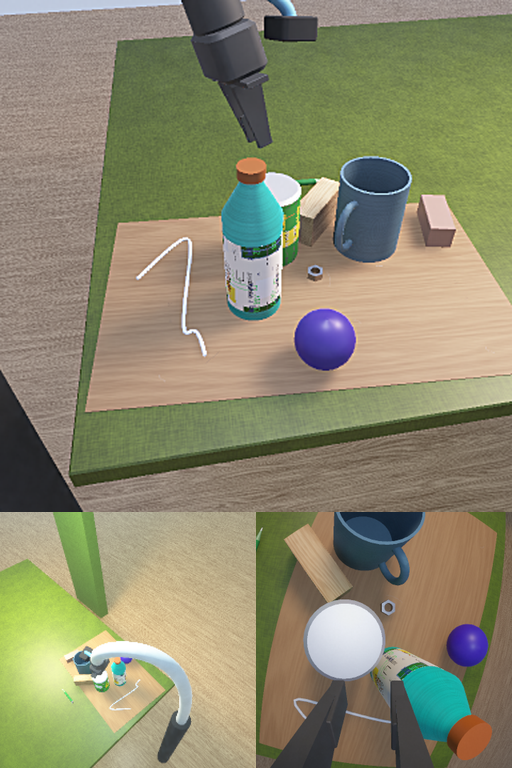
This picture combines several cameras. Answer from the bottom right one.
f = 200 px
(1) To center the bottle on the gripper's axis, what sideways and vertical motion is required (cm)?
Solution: 4.6 to the right; 2.9 down
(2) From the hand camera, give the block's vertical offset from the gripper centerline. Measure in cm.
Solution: 7.2 up
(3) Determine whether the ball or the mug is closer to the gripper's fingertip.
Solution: ball
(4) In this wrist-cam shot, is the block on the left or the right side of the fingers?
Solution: left
